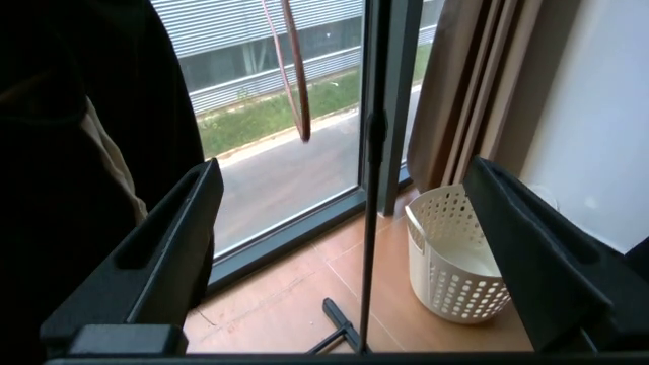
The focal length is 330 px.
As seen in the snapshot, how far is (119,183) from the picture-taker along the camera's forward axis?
1.157 feet

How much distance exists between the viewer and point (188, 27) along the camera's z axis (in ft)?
2.491

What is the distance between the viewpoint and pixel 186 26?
754 mm

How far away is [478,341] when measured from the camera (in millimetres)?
1000
